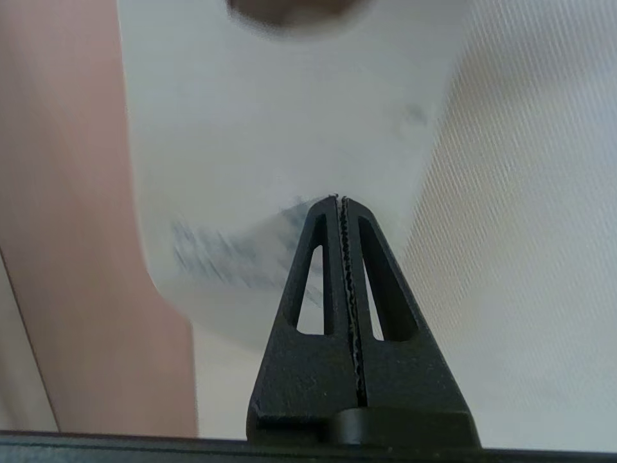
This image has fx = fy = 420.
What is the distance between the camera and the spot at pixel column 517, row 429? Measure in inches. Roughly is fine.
9 in.
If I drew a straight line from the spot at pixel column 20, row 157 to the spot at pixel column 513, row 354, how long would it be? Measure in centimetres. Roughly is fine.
44 cm.
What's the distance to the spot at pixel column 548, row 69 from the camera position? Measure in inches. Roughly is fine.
5 in.
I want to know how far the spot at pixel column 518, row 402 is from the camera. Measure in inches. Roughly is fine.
8 in.
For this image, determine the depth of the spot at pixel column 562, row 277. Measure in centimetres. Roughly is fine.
18 cm.
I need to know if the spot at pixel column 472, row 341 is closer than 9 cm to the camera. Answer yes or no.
No.
